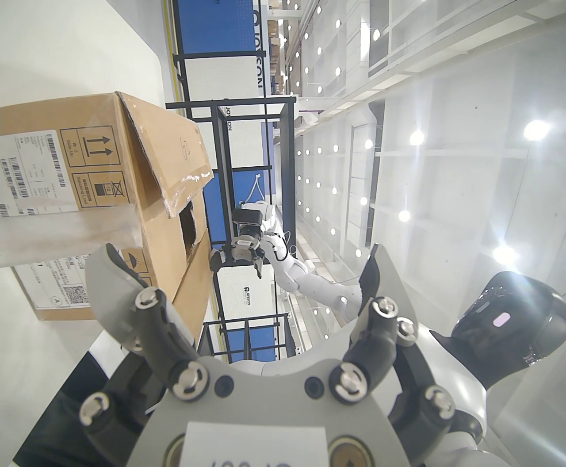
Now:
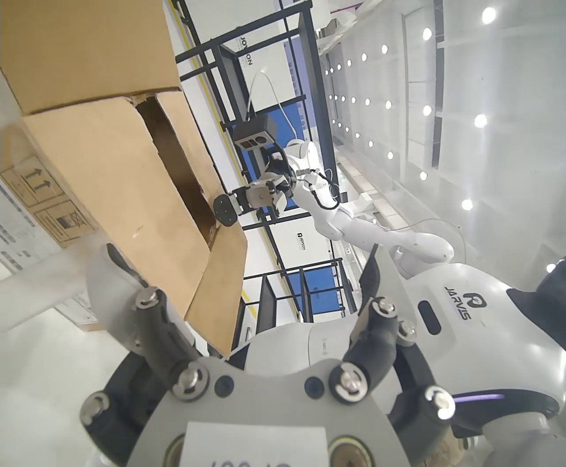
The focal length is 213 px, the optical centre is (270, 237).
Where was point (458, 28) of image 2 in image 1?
[392, 145]
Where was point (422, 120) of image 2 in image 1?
[360, 208]
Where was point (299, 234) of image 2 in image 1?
[245, 288]
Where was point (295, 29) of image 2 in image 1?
[273, 114]
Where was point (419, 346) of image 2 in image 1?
hidden
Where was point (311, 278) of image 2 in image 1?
[252, 334]
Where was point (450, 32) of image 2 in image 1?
[386, 145]
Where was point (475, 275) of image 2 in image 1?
hidden
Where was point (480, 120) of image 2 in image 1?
[404, 215]
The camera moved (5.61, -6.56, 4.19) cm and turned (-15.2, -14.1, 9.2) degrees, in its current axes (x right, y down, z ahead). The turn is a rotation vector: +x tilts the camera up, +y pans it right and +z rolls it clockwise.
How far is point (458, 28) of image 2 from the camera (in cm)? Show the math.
Same point in image 1: (392, 145)
Lens distortion: too large to triangulate
Depth by eye ≈ 311.0 cm
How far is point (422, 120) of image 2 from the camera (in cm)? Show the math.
Same point in image 1: (360, 208)
Lens distortion: too large to triangulate
Depth by eye ≈ 433.7 cm
